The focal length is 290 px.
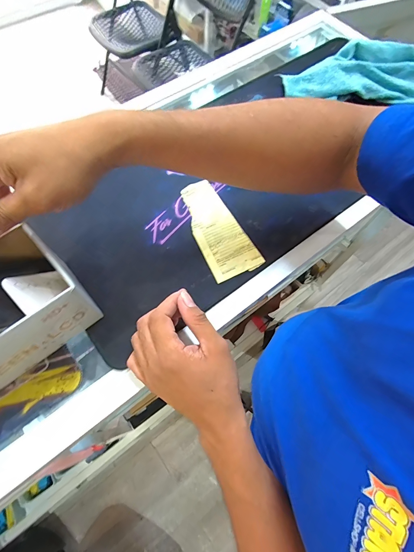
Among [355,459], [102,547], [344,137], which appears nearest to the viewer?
[355,459]

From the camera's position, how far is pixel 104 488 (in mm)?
1123

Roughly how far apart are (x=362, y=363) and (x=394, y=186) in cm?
14.7

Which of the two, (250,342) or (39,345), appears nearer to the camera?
(39,345)

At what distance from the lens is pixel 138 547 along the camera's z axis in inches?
42.55

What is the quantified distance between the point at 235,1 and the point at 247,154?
5.494 feet

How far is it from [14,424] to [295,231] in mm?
404

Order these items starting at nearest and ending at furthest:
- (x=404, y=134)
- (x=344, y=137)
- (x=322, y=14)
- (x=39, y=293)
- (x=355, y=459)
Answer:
(x=355, y=459), (x=404, y=134), (x=344, y=137), (x=39, y=293), (x=322, y=14)

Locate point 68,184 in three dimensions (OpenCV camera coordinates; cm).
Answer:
(-11.0, -7.2, 23.4)

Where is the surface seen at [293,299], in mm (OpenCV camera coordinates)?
(328, 87, 1112)

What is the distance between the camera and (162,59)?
1758 mm

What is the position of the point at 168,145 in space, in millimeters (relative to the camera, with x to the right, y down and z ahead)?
(-34, -116, 262)

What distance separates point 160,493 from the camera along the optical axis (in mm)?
1155

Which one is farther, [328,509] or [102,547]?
[102,547]

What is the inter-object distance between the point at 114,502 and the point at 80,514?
0.404 feet

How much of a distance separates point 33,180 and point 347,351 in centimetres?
28.8

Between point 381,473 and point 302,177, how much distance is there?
0.823 feet

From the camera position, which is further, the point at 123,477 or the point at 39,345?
the point at 123,477

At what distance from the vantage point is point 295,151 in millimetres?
273

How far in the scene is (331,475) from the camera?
20.5 cm

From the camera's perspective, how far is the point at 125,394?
326 mm

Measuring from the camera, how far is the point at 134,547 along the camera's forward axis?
3.541ft

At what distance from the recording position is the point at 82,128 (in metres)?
0.230
